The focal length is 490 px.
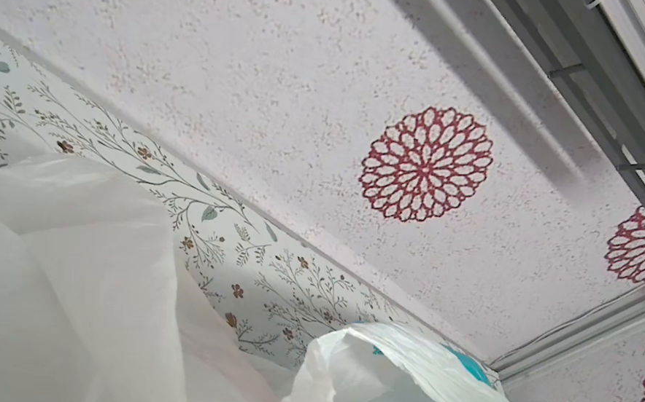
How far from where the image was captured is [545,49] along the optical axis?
47.0 cm

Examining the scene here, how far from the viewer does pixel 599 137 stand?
54.1cm

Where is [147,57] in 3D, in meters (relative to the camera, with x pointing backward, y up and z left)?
(-0.545, 0.144, 0.195)

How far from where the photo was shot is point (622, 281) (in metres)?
0.86

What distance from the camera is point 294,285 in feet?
1.95

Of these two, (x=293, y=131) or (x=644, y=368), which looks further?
(x=644, y=368)

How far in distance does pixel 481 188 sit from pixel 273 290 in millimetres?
333

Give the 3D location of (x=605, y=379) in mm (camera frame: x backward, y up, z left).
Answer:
(-851, -291, -479)

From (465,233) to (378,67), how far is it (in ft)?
0.98

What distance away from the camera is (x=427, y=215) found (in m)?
0.73

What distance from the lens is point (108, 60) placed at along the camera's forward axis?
1.774 ft

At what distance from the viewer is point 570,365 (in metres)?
0.90

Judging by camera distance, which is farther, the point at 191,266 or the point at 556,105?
the point at 556,105

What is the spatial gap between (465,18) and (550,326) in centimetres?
60.1

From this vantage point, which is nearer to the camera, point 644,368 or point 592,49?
point 592,49

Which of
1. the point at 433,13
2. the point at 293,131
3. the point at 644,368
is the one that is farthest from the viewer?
the point at 644,368

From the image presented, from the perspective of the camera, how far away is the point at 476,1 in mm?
559

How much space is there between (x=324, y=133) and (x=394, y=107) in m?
0.09

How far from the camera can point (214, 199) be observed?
575 mm

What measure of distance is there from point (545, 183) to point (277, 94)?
394 millimetres

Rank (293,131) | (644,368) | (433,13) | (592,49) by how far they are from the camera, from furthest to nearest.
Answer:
(644,368) → (293,131) → (433,13) → (592,49)

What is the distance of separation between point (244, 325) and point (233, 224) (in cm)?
13.0

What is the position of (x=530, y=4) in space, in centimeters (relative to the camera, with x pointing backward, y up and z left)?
(-43.6, 14.4, -16.4)
